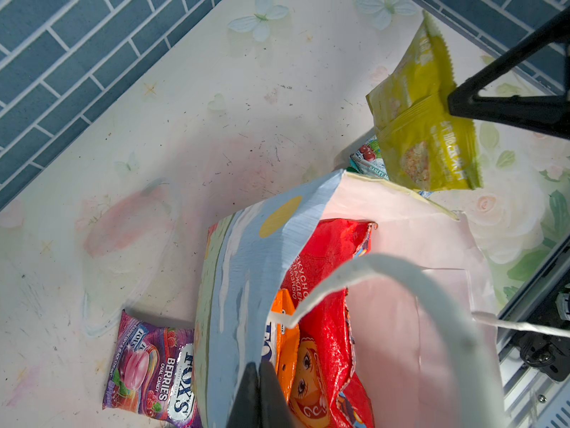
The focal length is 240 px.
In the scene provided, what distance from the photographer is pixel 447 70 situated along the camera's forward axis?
0.208 m

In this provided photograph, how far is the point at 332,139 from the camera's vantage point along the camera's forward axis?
444mm

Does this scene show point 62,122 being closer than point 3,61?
No

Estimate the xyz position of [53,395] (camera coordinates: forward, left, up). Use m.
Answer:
(0.323, 0.374, -0.272)

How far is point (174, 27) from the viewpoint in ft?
1.580

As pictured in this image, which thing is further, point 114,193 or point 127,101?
point 127,101

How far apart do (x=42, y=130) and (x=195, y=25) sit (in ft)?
1.118

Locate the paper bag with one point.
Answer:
[258,259]

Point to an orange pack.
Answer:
(284, 334)

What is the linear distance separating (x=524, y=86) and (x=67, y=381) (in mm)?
891

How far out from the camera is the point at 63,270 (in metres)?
0.369

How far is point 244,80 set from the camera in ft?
1.530

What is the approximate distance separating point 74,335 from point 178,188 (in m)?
0.285

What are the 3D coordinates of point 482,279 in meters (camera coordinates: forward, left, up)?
(0.183, -0.137, -0.044)

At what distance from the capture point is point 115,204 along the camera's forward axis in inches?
15.75

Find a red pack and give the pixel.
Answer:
(327, 266)

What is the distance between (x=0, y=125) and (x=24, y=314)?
293mm

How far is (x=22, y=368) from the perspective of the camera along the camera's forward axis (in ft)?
1.080

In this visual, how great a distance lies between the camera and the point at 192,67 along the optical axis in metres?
0.469

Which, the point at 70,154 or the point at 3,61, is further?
the point at 70,154
